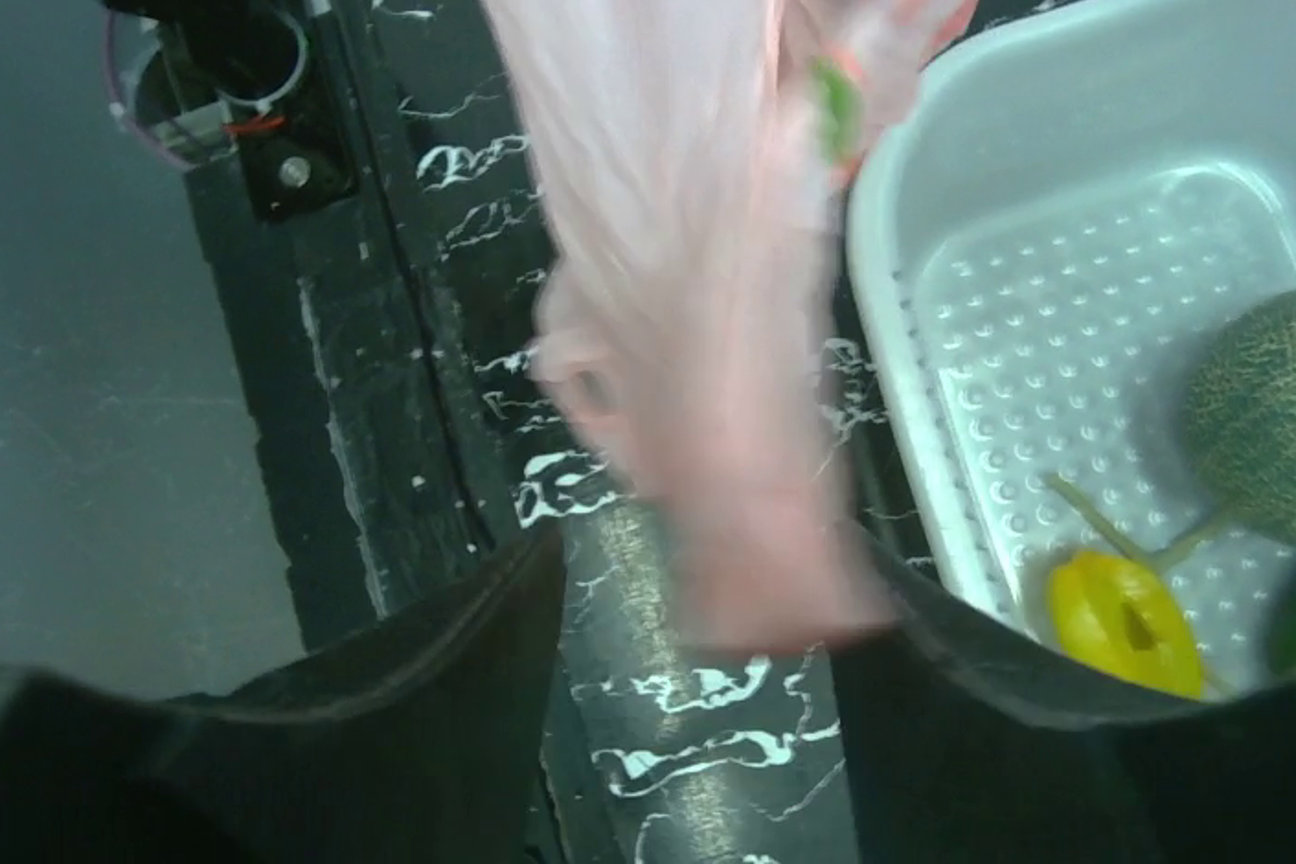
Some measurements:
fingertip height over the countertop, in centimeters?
Approx. 30.5 centimeters.

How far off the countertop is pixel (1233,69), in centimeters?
Approx. 8.5 centimeters.

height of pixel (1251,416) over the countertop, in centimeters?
Approx. 9.8 centimeters.

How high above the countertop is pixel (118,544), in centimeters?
Approx. 0.0 centimeters.

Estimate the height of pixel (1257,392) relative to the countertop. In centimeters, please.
Approx. 10.0 centimeters.

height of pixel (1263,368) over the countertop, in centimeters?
Approx. 10.0 centimeters.

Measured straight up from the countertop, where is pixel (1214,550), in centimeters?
Approx. 0.0 centimeters.

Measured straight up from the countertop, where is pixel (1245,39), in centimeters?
Approx. 10.6 centimeters.

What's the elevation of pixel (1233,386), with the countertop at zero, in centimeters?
Approx. 9.0 centimeters.

